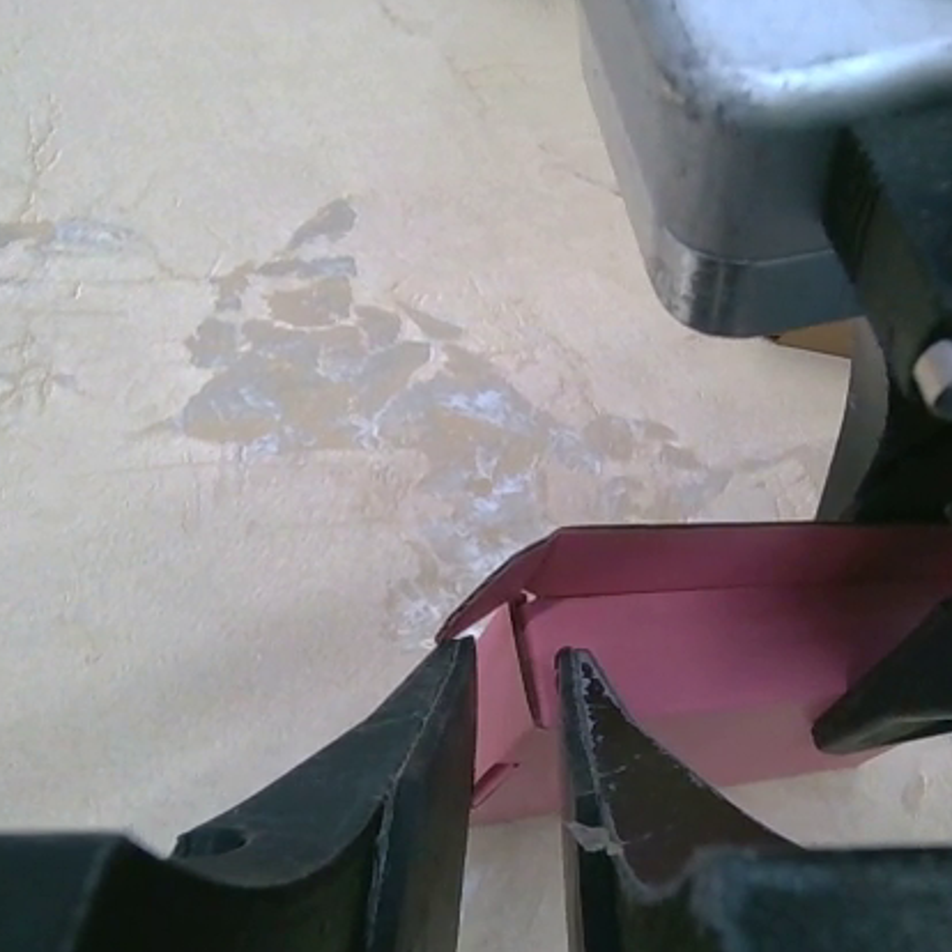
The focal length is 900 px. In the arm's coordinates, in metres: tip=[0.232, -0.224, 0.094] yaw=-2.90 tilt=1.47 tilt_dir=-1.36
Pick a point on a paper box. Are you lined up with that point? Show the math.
Paper box: at (727, 631)
Spot straight below the gripper: (503, 689)
Gap right in the picture ≈ 0.043 m
Gap up in the picture ≈ 0.016 m
Picture right, in the arm's axes = (cos(yaw), sin(yaw)) = (cos(-2.90), sin(-2.90)) = (-0.971, -0.239)
Picture up, in the arm's axes = (-sin(yaw), cos(yaw)) = (0.239, -0.971)
Move = gap right × picture right + gap up × picture up = 0.043 × (-0.971, -0.239) + 0.016 × (0.239, -0.971) = (-0.038, -0.026) m
Target = tip + move = (0.232, -0.224) + (-0.038, -0.026) = (0.194, -0.250) m
Length of the move = √((-0.038)² + (-0.026)²) = 0.046 m
Lined up (within 0.02 m)? 0.046 ≥ 0.02, so no
